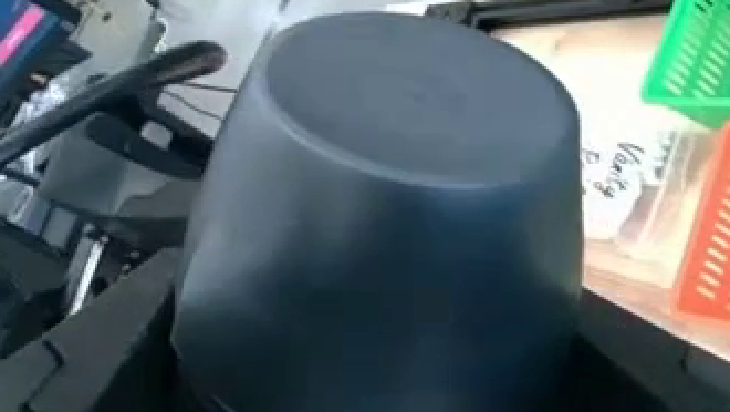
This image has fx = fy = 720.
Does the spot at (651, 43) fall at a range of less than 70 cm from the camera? Yes.
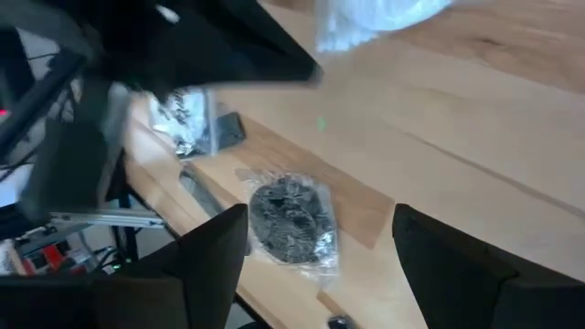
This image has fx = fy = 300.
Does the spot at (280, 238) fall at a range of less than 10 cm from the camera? No.
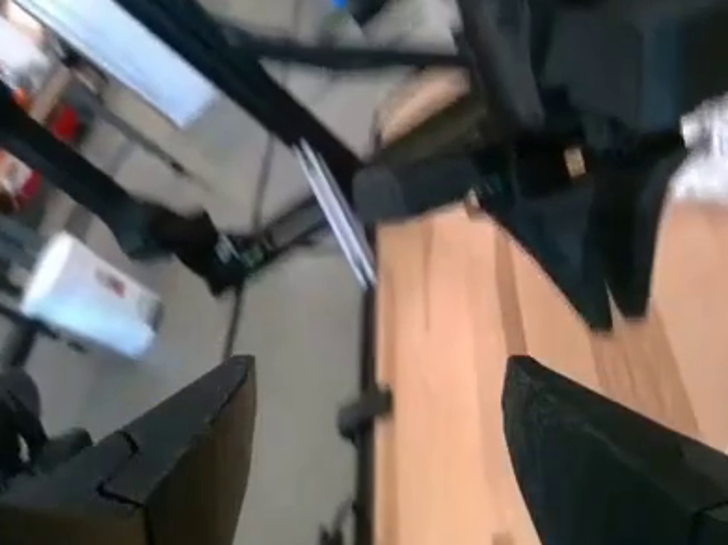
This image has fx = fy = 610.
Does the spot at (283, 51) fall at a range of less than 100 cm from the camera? Yes.
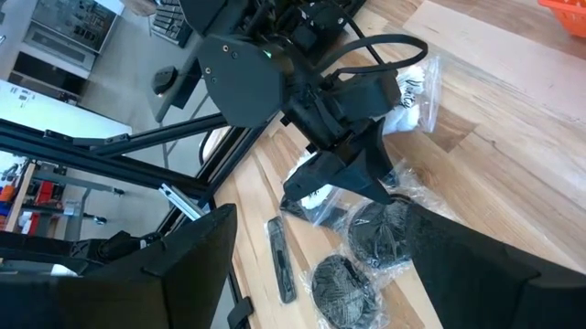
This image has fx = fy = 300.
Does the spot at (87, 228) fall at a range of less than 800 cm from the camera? Yes.
